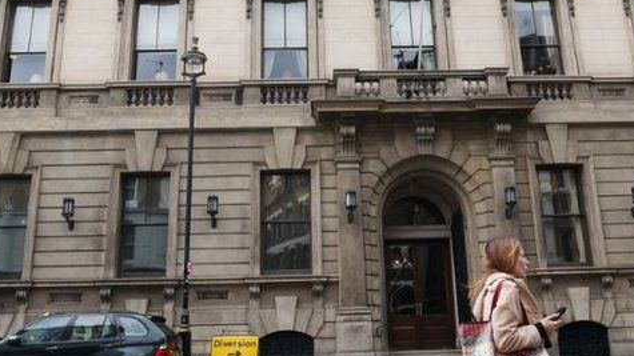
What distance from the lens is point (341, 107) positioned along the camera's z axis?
49.3 ft

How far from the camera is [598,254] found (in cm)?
1529

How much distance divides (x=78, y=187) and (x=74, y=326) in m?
5.32

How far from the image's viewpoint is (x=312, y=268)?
14.8 meters

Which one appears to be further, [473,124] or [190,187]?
[473,124]

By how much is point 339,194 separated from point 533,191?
485 cm

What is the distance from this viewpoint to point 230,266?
48.5 ft

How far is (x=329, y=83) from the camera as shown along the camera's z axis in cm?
1588

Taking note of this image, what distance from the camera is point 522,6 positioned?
17562mm

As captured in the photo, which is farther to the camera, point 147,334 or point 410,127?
point 410,127

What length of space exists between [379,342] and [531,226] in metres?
4.75

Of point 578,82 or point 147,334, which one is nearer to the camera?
point 147,334

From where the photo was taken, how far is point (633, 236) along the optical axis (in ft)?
50.9

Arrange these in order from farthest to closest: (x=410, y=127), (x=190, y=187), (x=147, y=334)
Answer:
(x=410, y=127) → (x=190, y=187) → (x=147, y=334)

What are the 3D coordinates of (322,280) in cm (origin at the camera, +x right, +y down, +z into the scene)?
(10, 244, 1458)

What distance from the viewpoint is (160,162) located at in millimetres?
15478

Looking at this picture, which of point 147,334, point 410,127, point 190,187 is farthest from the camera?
point 410,127

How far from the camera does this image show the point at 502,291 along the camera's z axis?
365cm

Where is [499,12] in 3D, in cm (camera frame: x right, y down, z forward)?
(504, -459, 1723)

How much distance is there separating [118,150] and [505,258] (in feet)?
43.8

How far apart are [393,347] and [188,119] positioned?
7.66 m

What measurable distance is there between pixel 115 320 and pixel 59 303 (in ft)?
14.7

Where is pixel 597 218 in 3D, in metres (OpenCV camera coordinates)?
(6.92, 0.99, 15.54)
